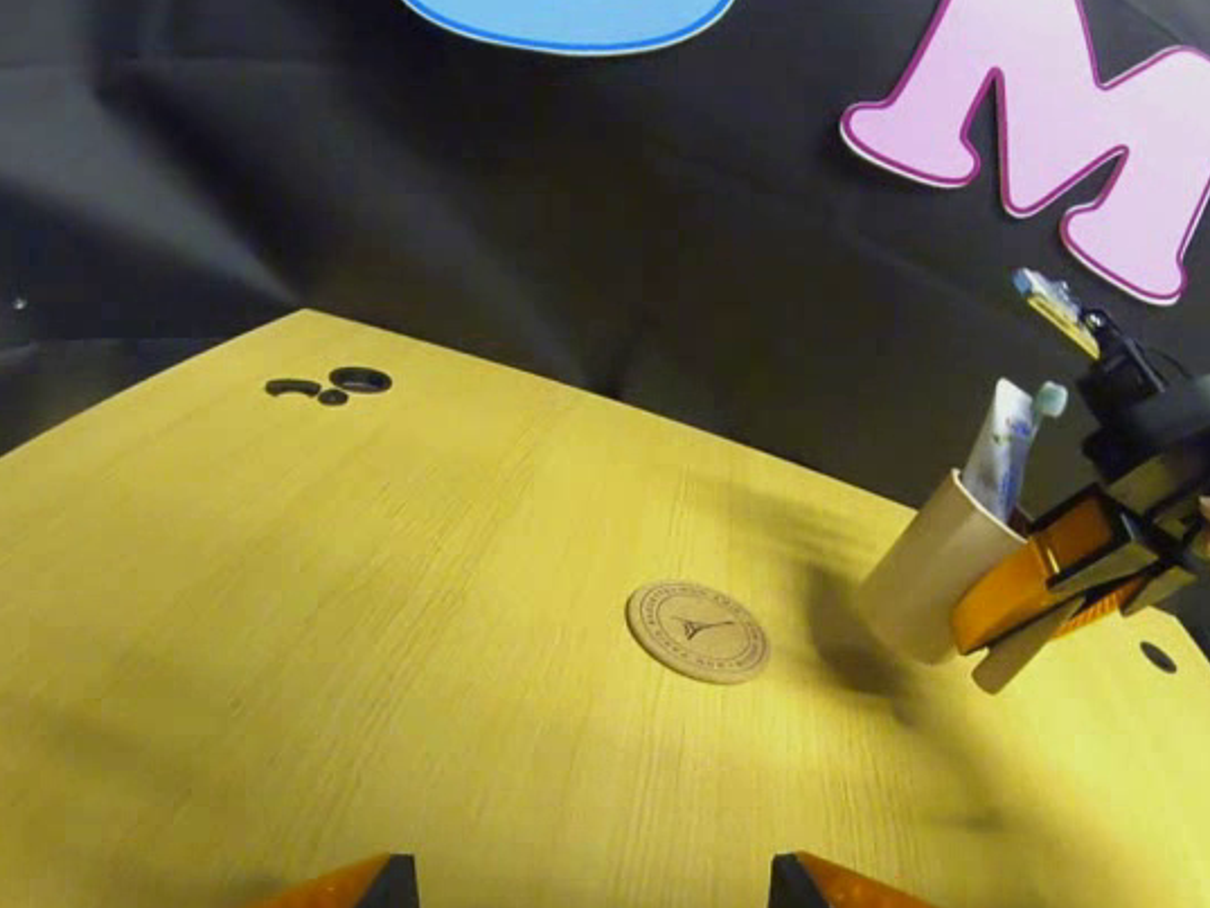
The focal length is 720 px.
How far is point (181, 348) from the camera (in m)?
0.578
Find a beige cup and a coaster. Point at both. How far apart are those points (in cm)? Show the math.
Beige cup: pixel (952, 544), depth ≈ 35.7 cm
Coaster: pixel (690, 622), depth ≈ 41.4 cm
Difference across the image ≈ 14.6 cm
Depth difference = 41.4 − 35.7 = 5.7 cm
Total distance = √(difference across the image² + depth difference²) = √(14.6² + 5.7²) = 15.7 cm
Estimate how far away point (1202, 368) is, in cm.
51.2
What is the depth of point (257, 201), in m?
0.518
